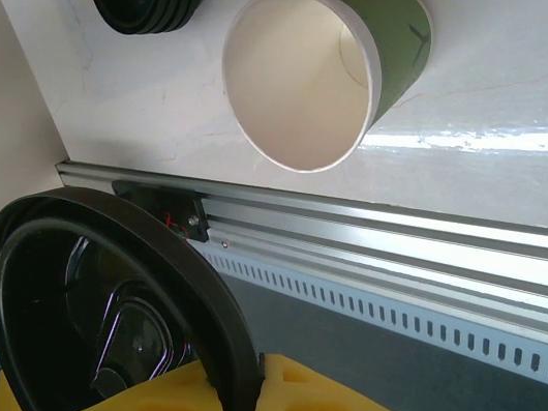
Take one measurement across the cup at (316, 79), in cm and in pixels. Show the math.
Actual span: about 10.6 cm
Endpoints: (224, 79), (416, 79)
Span in the image = 416 - 224 = 192 px
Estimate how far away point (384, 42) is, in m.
0.182
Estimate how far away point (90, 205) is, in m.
0.080
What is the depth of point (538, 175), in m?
0.240
